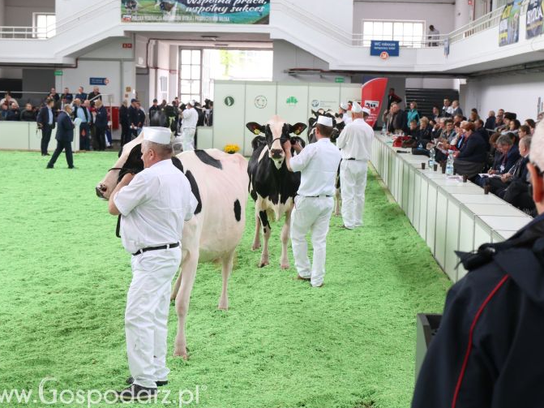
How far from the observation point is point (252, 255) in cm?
1100

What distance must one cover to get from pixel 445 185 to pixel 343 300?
289 cm

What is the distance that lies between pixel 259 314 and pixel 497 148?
649 centimetres

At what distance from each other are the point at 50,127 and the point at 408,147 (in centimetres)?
1225

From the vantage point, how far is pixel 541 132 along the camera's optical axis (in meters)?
1.96

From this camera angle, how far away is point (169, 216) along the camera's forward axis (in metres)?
5.46

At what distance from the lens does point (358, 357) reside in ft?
21.7

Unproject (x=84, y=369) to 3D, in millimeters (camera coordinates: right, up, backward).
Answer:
(-1475, -1303, -6128)

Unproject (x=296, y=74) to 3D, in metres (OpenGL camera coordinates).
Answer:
(1.09, 5.78, -34.58)

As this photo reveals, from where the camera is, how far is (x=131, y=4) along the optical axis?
32036mm

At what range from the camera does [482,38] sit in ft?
77.2

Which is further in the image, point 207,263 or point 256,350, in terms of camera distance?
point 207,263

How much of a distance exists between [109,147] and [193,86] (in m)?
17.7

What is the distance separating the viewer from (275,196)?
408 inches

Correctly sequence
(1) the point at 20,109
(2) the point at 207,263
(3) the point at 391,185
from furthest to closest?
(1) the point at 20,109
(3) the point at 391,185
(2) the point at 207,263

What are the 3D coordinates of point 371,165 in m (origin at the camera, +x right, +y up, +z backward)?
(3.23, 1.26, -25.04)

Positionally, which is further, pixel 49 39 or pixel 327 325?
pixel 49 39

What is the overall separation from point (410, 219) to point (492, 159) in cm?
220

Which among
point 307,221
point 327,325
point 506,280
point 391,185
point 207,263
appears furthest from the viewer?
point 391,185

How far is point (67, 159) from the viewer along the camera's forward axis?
71.5 feet

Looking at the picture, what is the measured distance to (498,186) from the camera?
11182 millimetres

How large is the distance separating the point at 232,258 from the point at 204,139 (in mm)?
20418

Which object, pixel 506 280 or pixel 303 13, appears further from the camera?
pixel 303 13
